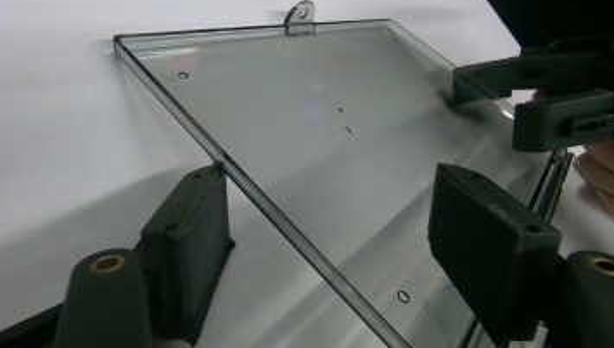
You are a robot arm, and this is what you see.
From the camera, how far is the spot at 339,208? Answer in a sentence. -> The spot at 339,208 sits 5.7 in from the camera.
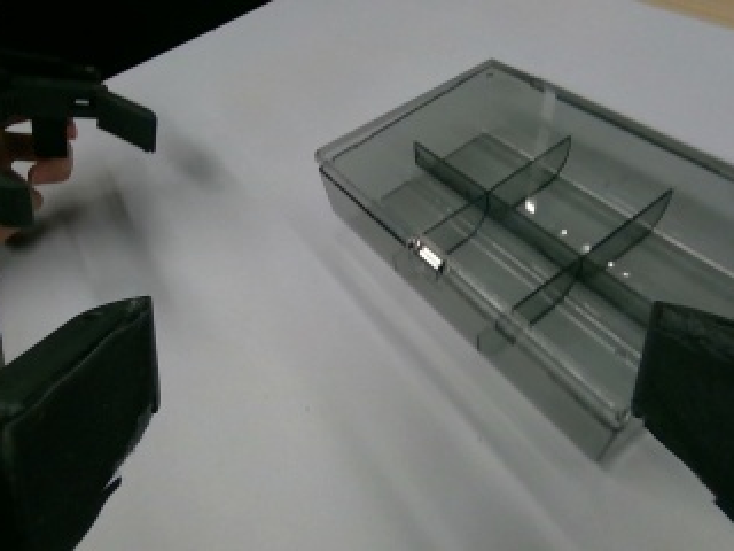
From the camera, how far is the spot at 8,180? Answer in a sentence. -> The spot at 8,180 sits 8.2 in from the camera.
